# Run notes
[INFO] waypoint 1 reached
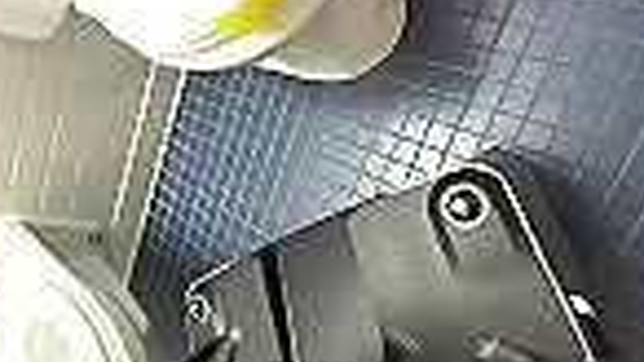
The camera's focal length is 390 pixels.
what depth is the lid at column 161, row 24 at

Estimated at 56.6 centimetres.

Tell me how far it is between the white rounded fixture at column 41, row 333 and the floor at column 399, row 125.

I'd say 94.1 centimetres.

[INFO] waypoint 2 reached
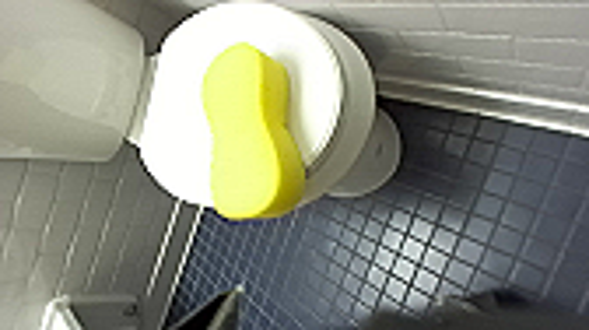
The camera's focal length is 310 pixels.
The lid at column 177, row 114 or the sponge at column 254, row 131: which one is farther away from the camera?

My answer is the lid.

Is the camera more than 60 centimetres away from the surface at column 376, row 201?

Yep

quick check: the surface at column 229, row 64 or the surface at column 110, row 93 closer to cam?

It looks like the surface at column 229, row 64 is nearer.

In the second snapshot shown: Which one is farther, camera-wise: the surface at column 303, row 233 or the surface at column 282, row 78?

the surface at column 303, row 233

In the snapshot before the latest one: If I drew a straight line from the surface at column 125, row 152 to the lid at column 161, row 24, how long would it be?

Straight line: 71.9 centimetres.

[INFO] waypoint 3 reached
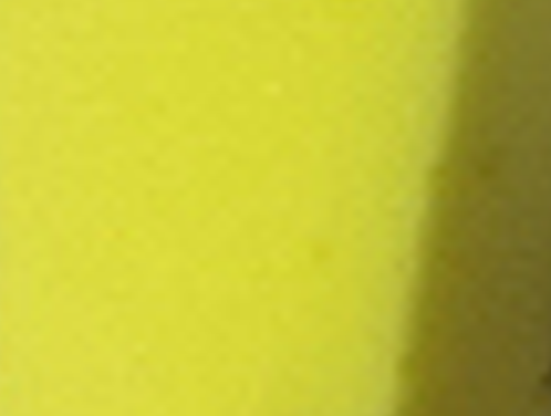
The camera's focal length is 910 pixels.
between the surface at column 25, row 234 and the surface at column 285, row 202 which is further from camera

Looks like the surface at column 25, row 234.

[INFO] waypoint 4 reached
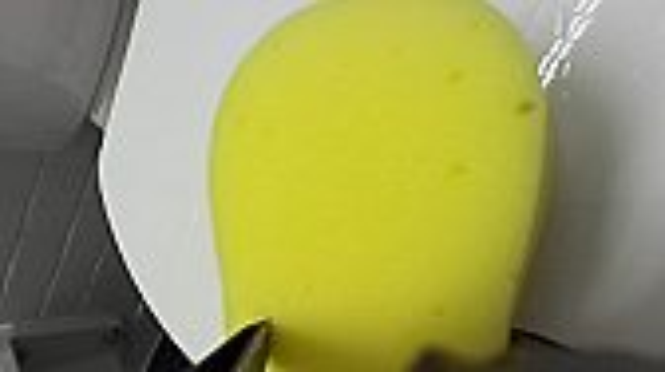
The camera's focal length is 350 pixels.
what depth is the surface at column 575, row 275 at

Approximately 11.8 centimetres.

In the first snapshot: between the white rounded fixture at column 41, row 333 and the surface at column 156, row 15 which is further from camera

I think the white rounded fixture at column 41, row 333.

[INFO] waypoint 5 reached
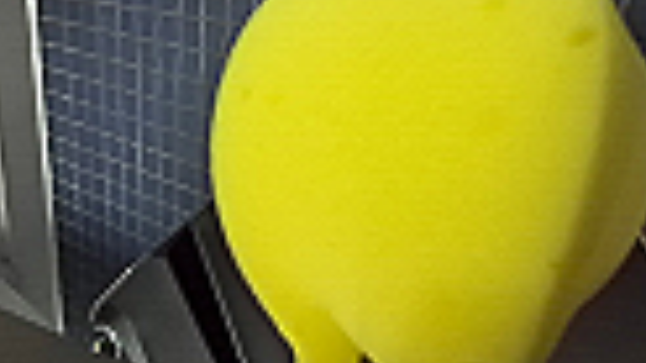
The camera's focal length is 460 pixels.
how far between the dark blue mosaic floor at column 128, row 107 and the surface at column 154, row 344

It comes to 50.8 centimetres.

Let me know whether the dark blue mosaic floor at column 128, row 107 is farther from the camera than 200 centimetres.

Nope

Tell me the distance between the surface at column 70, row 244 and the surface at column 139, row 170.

Around 37.0 centimetres.

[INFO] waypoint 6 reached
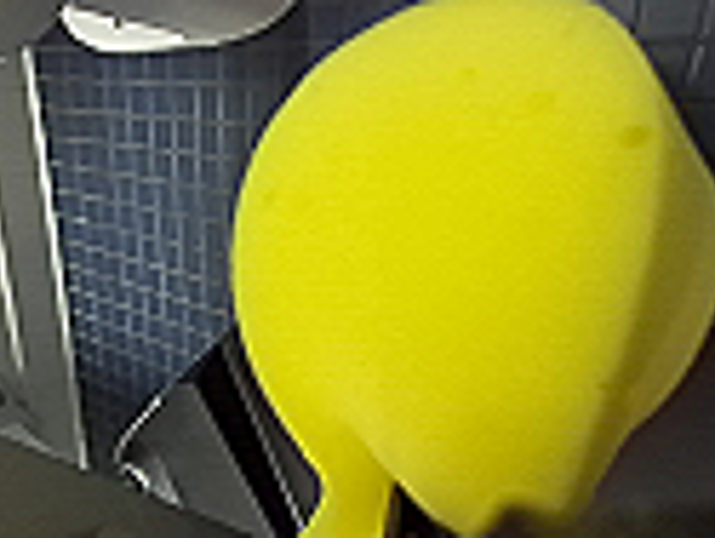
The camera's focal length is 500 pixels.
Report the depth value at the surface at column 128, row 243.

Somewhere near 92.5 centimetres.

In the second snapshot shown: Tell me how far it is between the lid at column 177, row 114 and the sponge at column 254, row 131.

approx 29.4 centimetres

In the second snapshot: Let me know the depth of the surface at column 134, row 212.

About 104.5 centimetres.

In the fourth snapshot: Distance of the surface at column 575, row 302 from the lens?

Depth: 11.7 centimetres.

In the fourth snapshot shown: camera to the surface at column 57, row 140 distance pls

It's 44.4 centimetres away.

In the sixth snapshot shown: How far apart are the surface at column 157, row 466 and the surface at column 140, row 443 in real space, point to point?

Around 3.5 centimetres.

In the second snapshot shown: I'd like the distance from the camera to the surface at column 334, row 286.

82.7 centimetres, roughly.

